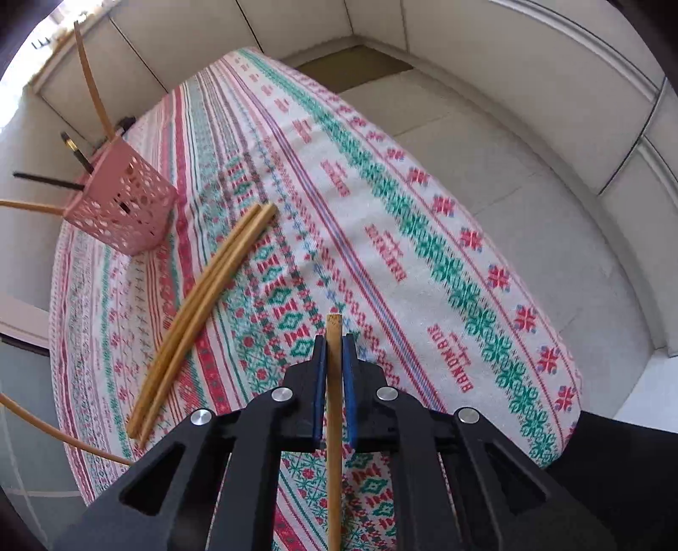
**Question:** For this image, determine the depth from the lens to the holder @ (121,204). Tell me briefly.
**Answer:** The camera is separated from the holder @ (121,204) by 0.160 metres.

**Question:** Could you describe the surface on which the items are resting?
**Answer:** The items rest on a surface covered by a white cloth with red, green and purple patterns.

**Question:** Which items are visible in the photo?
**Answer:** Wooden sticks, a pink holder, dark sticks, a patterned cloth and a gripper.

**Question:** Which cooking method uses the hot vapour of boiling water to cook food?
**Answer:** Steaming

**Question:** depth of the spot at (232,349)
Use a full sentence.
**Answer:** The distance between the lens and the spot at (232,349) is 0.170 metres.

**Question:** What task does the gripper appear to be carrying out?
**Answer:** The gripper appears to be picking up or moving a thin wooden stick.

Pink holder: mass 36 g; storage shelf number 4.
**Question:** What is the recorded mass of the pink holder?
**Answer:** 36 g

